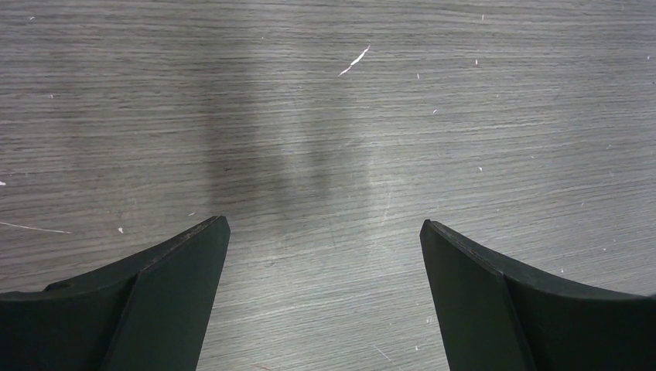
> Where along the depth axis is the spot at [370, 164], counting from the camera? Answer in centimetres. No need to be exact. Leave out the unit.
21
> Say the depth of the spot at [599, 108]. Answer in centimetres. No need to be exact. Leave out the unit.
25
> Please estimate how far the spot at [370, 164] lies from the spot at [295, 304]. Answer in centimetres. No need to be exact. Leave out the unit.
10
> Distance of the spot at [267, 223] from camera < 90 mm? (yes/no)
no
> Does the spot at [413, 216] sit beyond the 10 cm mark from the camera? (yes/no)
yes
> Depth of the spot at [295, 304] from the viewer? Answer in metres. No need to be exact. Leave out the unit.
0.21
